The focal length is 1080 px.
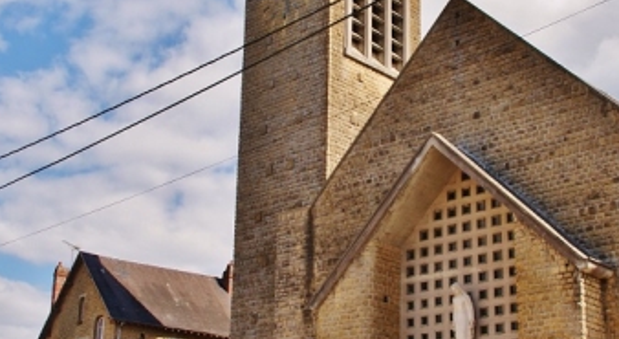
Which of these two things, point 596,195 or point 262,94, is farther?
point 262,94

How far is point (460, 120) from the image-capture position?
23391 mm

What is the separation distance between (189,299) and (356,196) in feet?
66.4

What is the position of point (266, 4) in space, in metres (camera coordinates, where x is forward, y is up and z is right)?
(29.30, 4.49, -1.17)

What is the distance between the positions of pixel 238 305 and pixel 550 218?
29.0 feet

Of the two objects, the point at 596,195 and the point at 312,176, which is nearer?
the point at 596,195

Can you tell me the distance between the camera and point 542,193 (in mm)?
21575

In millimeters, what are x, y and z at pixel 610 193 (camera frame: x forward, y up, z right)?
(20498, -456, 5774)

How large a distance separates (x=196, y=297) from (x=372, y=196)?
21.1 meters

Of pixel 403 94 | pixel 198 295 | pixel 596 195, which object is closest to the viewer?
pixel 596 195

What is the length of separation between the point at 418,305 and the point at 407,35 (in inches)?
383

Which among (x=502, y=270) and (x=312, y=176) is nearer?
(x=502, y=270)

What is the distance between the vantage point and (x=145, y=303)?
41.0 metres

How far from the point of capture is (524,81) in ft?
73.6

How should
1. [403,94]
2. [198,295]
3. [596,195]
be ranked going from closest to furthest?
[596,195] < [403,94] < [198,295]

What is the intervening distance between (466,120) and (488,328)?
15.0 ft

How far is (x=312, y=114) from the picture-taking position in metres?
26.8

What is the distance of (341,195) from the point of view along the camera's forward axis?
82.8 ft

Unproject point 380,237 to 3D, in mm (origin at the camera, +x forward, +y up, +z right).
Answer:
(22972, -1445, 1508)

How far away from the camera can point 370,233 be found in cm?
2290

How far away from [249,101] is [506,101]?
26.8ft

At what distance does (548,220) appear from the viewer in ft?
68.9

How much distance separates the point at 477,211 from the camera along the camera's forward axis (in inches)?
895
